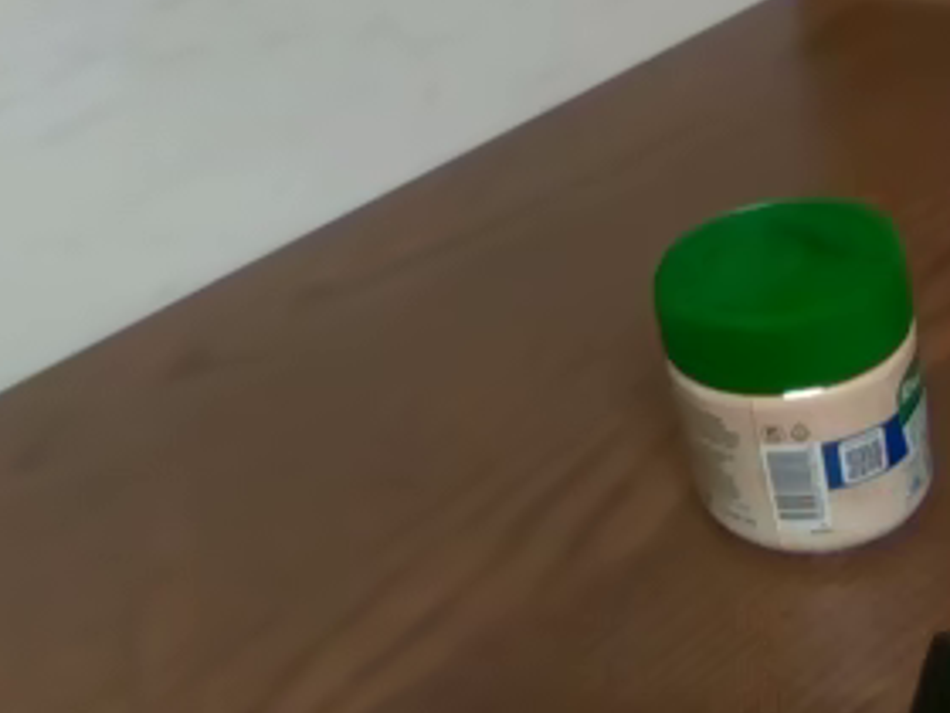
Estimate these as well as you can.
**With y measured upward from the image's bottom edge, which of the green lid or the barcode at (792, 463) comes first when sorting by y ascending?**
the barcode

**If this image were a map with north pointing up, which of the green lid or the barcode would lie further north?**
the green lid

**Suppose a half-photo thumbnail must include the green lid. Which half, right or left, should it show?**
right

